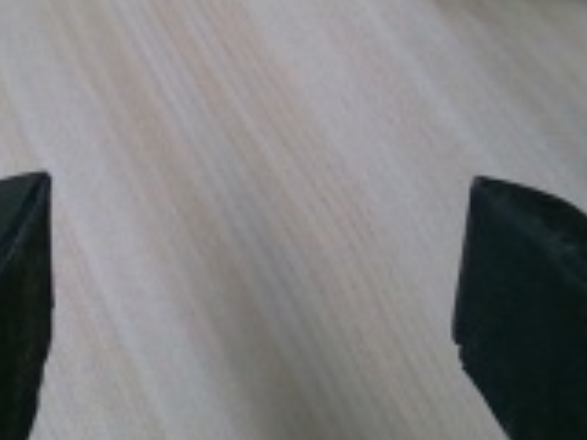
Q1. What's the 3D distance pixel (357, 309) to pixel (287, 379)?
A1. 2.0 cm

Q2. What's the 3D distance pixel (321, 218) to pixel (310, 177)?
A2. 0.9 cm

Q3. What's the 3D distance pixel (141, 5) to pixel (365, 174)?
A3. 6.6 cm

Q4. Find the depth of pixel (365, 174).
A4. 17.2 cm

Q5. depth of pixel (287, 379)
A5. 16.0 cm

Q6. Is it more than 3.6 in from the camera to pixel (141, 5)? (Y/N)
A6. Y

